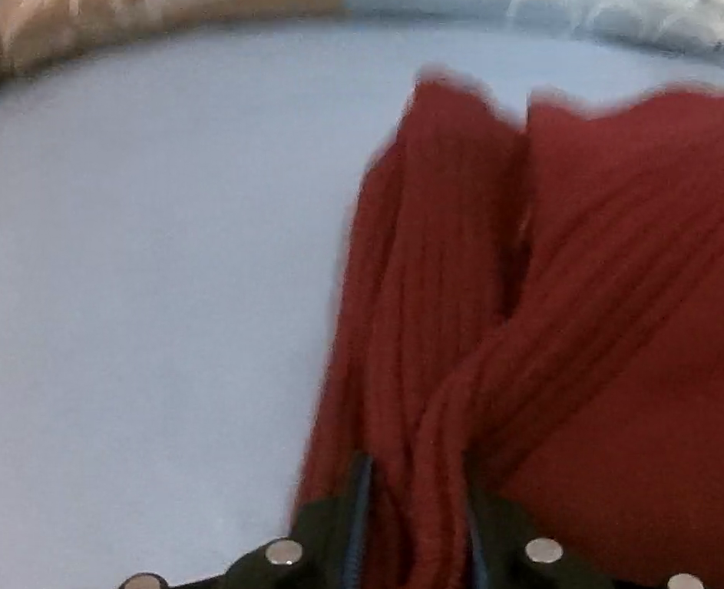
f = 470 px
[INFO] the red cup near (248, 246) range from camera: not found
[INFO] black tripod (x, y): not in the image
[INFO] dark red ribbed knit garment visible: true
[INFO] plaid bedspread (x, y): not visible
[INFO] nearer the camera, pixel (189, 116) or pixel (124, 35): pixel (189, 116)
